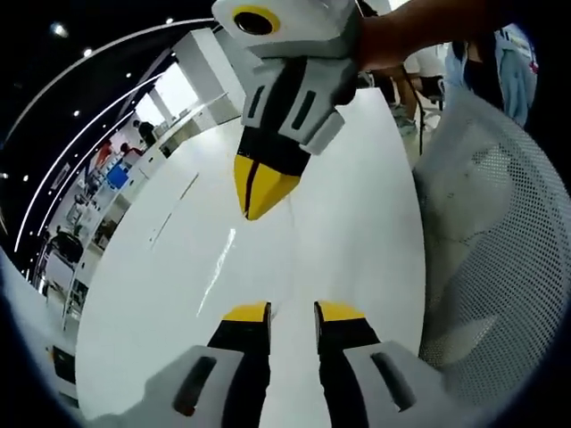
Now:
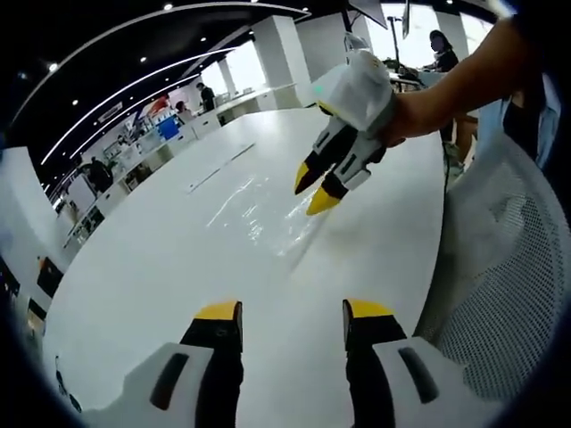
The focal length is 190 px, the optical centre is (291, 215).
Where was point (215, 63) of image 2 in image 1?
[146, 95]
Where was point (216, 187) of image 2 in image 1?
[174, 234]
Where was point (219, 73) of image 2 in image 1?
[152, 104]
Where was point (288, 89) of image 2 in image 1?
[221, 100]
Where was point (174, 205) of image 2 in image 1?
[142, 264]
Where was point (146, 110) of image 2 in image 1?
[93, 162]
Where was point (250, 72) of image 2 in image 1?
[181, 94]
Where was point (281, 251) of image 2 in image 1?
[259, 293]
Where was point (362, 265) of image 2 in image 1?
[347, 283]
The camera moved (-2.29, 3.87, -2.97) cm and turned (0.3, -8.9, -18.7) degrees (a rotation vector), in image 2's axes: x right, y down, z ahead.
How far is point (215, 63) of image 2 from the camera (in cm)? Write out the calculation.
Match in image 1: (146, 95)
Lens distortion: too large to triangulate
Depth ~ 447.1 cm
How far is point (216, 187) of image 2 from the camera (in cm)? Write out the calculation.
Match in image 1: (174, 234)
Lens distortion: too large to triangulate
Depth ~ 46.5 cm
